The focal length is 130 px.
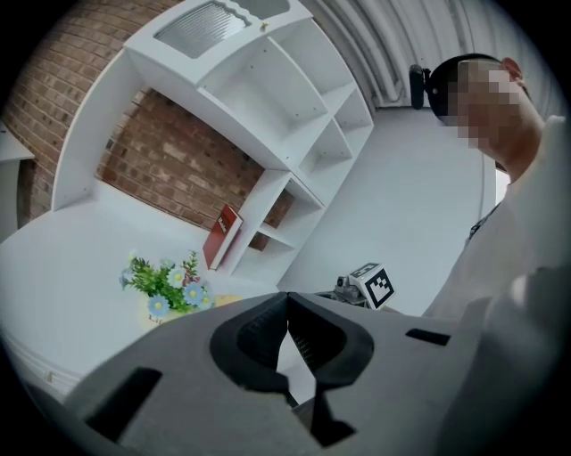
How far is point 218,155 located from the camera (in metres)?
0.575

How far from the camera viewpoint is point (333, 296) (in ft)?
0.797

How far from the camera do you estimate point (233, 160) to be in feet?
2.058

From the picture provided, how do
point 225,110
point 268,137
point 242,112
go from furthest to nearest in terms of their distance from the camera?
point 268,137 → point 242,112 → point 225,110

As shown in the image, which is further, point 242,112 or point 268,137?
point 268,137

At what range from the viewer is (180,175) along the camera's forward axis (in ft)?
1.691

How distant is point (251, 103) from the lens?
0.492 m

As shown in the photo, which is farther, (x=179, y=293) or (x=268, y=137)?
(x=268, y=137)

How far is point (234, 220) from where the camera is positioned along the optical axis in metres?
0.485

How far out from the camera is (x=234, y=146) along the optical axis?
1.963 feet

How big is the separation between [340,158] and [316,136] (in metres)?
0.302

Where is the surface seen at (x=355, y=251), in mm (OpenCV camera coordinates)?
(445, 160, 804)

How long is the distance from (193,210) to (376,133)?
163.7 centimetres

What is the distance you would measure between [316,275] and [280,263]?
1.127 ft

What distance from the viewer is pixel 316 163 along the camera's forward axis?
0.822m

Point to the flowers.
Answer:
(165, 289)

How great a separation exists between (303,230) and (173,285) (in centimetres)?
60.3

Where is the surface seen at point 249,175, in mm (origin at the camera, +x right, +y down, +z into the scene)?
(-204, -283, 706)
